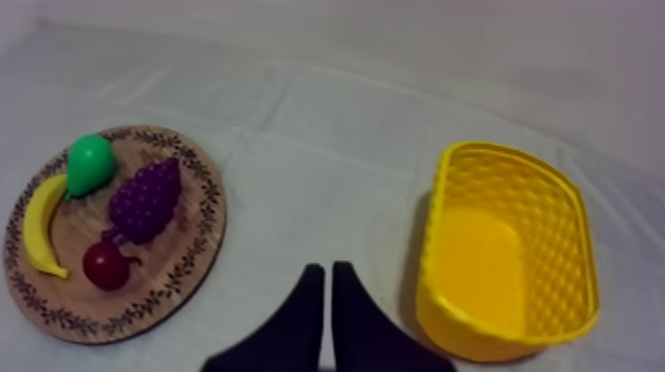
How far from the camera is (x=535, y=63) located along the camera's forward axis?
529 mm

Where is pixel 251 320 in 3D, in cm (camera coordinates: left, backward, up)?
(9.0, -35.3, -13.0)

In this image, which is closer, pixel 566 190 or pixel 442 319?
pixel 442 319

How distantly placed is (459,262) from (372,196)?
132 millimetres

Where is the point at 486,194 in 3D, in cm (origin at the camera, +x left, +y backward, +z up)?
(-17.4, -44.8, -0.9)

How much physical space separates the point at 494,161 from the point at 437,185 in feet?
0.35

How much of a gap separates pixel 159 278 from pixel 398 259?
0.26 m

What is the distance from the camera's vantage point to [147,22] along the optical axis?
64.1 cm

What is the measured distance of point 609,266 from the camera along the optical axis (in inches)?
17.38

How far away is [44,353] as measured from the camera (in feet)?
0.93

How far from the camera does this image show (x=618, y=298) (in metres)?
0.41

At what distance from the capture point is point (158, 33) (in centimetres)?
65.0

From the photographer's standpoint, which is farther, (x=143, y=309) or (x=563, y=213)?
(x=563, y=213)

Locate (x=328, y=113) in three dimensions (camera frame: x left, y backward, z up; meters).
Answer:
(0.023, -0.552, 0.107)

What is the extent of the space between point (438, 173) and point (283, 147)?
22.4cm

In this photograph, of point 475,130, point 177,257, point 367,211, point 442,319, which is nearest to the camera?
point 442,319

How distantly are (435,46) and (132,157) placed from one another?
0.47 m

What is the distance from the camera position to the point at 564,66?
517 millimetres

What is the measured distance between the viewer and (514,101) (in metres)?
0.58

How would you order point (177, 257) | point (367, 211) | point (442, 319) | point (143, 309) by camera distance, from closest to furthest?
point (442, 319) → point (143, 309) → point (177, 257) → point (367, 211)

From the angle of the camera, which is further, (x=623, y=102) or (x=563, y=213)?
(x=623, y=102)

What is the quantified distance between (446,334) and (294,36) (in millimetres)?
514

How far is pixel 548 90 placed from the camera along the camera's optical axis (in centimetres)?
55.2
